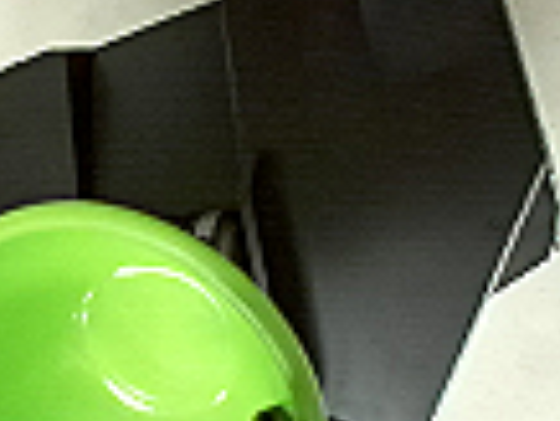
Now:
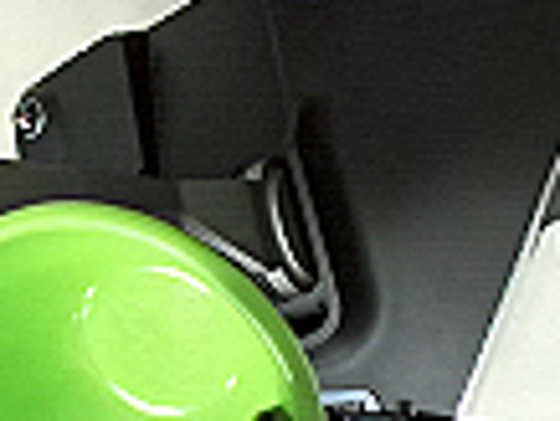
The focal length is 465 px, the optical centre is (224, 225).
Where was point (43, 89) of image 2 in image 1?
out of view
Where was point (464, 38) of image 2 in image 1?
[423, 112]
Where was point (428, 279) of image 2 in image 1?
[373, 353]
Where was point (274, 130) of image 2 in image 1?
[224, 177]
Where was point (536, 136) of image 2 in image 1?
[485, 218]
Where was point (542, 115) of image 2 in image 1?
[491, 199]
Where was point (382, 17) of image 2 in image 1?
[345, 79]
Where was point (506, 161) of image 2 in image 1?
[455, 240]
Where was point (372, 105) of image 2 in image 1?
[328, 166]
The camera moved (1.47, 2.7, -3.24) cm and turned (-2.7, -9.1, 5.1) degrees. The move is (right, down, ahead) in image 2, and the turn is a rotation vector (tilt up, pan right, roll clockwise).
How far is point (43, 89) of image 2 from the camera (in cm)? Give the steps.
Same point in image 1: out of view, so can't triangulate
Estimated depth ~ 64.4 cm
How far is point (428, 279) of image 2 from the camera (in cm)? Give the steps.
Same point in image 1: (373, 353)
Lens distortion: small
With the camera's turn undone = (373, 353) rotated by (2.7, 9.1, -5.1) degrees = (468, 320)
Shift in y = 320 - 279 = 41 px
Pixels from centre = 320 - 225 = 95 px
Depth = (focal length * move down - pixels from centre * move ahead) / shift = (465 * 2.7 - 95 * (-3.24)) / 41 = (1255.5 - (-307.8)) / 41 = 1563.3 / 41 = 38.1 cm
